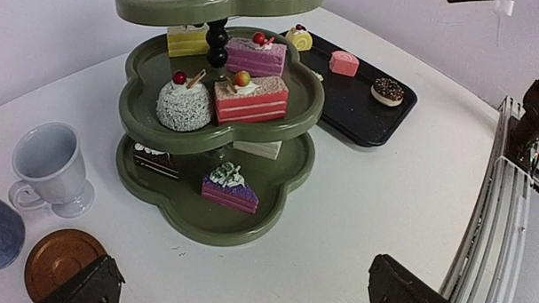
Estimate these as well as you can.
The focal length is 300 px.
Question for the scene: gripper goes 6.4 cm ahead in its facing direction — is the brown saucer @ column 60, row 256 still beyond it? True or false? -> true
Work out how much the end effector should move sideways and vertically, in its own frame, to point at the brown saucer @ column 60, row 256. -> It's 21.5 cm left and 17.5 cm down in the gripper's frame.
